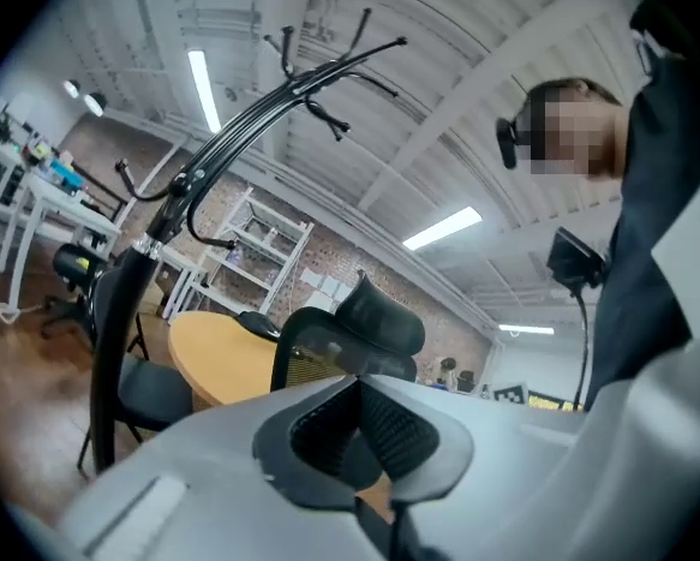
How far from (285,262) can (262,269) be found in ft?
1.39

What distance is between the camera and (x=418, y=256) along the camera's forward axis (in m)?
3.08

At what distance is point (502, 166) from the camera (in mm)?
1314

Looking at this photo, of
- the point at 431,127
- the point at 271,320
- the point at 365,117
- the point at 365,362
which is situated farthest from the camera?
the point at 271,320

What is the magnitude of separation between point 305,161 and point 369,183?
3.650 feet

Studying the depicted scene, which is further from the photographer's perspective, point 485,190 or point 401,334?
point 485,190

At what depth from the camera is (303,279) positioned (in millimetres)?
2842

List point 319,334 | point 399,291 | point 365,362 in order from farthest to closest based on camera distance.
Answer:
point 399,291, point 365,362, point 319,334

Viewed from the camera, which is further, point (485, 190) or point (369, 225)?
point (369, 225)

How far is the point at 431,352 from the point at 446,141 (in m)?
3.77

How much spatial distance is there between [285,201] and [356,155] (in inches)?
55.31

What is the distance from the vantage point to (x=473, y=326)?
411.4 centimetres

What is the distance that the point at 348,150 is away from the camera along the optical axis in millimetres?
2126

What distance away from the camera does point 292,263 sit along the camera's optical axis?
9.032ft

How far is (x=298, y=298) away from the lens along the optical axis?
9.157 ft

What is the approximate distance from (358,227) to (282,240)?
4.138ft

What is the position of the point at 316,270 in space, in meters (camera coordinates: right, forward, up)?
(-0.546, 2.922, 0.156)

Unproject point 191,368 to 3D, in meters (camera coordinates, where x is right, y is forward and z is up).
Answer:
(-0.393, 0.338, -0.215)

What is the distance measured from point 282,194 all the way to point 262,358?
114.98 inches

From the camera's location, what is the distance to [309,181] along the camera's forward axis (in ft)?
8.20

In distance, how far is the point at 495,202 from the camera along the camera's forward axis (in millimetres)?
1651

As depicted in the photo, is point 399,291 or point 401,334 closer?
point 401,334

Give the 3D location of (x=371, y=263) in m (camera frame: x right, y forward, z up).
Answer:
(0.394, 3.281, 0.306)
